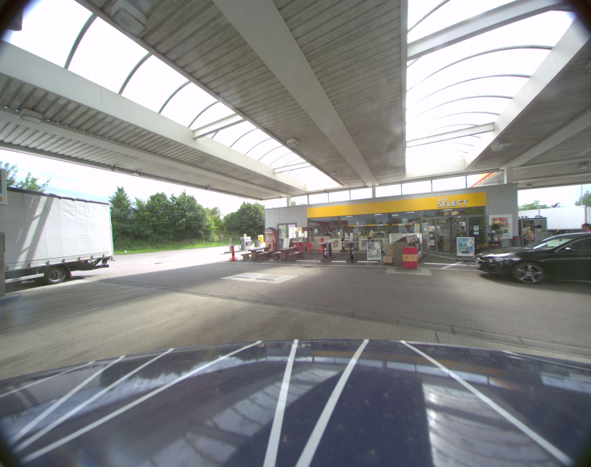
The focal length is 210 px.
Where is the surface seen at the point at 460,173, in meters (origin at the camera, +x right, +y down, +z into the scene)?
(9.91, -3.78, 12.56)

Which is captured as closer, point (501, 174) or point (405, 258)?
point (405, 258)

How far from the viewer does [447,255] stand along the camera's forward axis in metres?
13.0

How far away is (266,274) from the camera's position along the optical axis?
9477 mm

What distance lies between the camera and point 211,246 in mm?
31315

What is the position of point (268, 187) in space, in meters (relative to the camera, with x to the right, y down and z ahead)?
(-1.98, -3.36, 14.54)

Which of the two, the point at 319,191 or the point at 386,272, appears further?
the point at 319,191

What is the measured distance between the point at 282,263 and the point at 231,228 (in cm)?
3049

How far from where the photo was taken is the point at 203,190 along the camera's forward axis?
560 inches

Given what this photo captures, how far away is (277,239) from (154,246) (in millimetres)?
18792

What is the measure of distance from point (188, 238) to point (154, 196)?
24.6 feet

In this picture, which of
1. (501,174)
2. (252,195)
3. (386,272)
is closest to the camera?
(386,272)

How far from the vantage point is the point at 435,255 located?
13.0 metres

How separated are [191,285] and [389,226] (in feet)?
65.7

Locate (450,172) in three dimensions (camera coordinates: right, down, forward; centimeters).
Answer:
(910, -377, 1231)

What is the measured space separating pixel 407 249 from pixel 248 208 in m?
36.8

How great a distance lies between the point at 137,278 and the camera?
9.74 meters

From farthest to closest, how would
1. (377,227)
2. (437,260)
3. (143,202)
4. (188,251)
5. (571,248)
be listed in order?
(143,202) → (188,251) → (377,227) → (437,260) → (571,248)

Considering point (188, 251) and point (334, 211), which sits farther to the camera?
point (188, 251)

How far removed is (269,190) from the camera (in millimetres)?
15306

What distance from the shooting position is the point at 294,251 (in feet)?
48.1

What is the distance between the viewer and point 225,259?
1661cm

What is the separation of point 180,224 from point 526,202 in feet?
376
